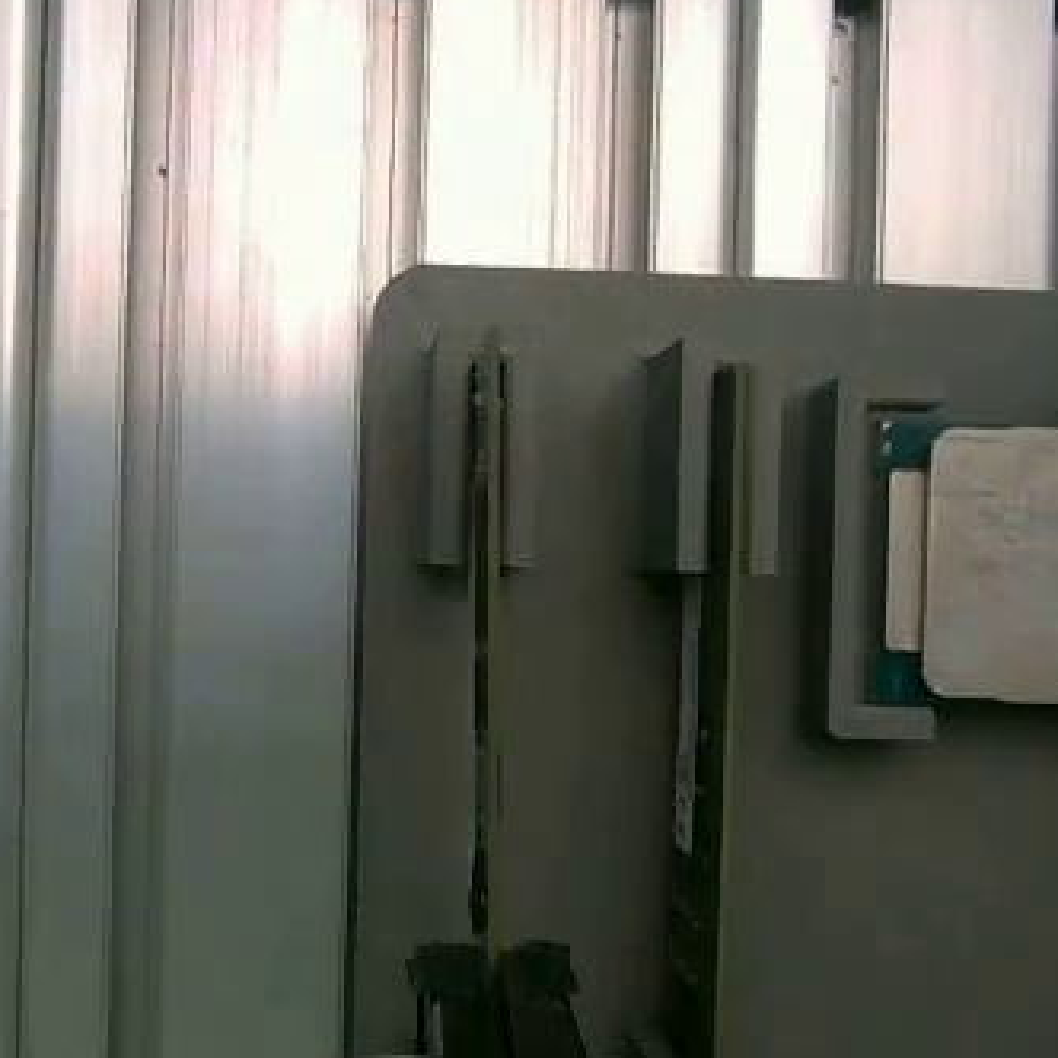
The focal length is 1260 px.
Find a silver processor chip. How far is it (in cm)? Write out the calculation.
Pixel: (1040, 562)
Opposite edges: (1045, 703), (1051, 429)
Size in the image = √((1051 - 1045)² + (703 - 429)²) = 274 px
True size ≈ 4.4 cm
Depth = focal length · true size / size in the image = 1260 · 4.4 / 274 = 20.2 cm
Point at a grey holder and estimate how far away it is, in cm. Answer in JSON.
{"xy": [925, 903], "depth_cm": 21.1}
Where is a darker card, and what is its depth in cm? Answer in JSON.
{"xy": [689, 747], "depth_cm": 20.1}
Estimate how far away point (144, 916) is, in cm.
20.9
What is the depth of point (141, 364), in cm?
21.1
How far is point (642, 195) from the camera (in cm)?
21.6
